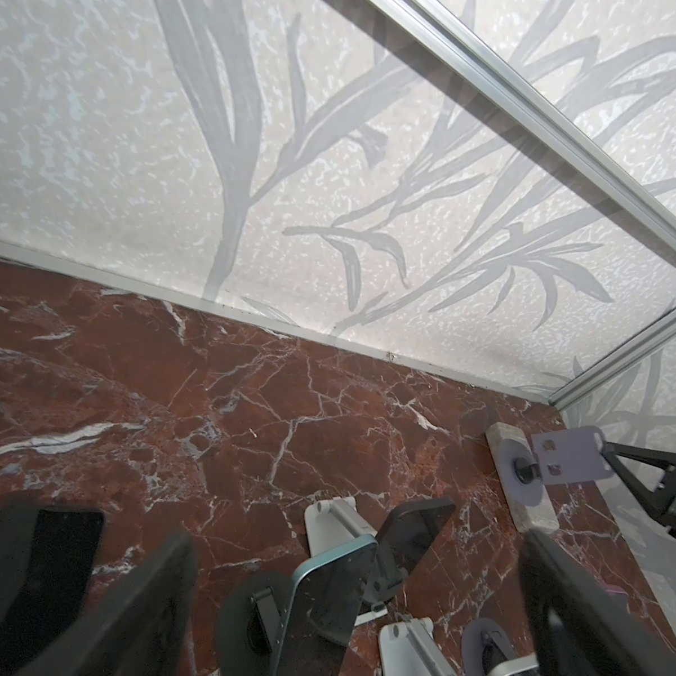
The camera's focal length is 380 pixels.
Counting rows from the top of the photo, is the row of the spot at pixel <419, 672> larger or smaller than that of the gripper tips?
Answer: Larger.
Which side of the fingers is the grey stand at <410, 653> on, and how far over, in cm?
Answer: Right: 5.2cm.
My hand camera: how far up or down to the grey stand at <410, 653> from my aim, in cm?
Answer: Down: 33.5cm.
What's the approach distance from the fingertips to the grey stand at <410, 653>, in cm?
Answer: 13.5cm.
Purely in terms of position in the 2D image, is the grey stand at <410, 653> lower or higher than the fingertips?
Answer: Lower.
